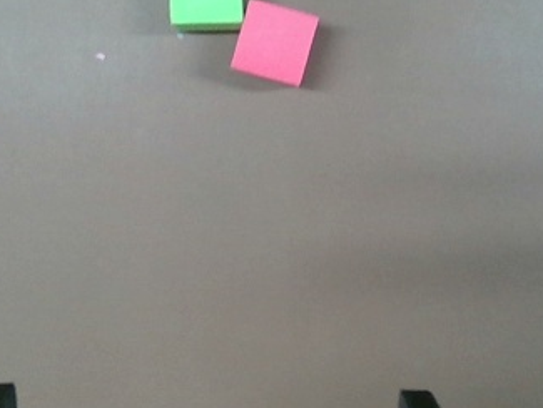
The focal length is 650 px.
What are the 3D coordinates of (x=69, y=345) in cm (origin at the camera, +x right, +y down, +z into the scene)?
(-20.1, 14.0, 64.0)

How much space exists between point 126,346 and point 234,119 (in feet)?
0.82

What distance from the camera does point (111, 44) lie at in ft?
1.95

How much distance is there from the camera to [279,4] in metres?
0.59

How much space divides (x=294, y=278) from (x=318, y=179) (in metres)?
0.10

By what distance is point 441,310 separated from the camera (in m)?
0.64

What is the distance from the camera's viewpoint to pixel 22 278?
2.059 ft

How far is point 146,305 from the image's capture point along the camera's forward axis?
2.083 feet

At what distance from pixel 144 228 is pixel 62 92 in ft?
0.49

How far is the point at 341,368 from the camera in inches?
25.59

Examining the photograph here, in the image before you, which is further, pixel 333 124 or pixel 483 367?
pixel 483 367

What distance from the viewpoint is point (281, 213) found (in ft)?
2.04

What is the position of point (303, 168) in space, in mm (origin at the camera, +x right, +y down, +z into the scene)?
(30, -34, 616)

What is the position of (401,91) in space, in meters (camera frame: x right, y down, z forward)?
(0.121, -0.106, 0.606)

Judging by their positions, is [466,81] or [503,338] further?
[503,338]

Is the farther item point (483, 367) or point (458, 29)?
point (483, 367)

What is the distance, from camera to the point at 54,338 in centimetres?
63.8

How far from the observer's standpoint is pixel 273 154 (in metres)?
0.61

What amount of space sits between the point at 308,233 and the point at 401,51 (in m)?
0.19

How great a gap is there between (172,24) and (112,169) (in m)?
0.15

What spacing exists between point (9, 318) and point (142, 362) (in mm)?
139
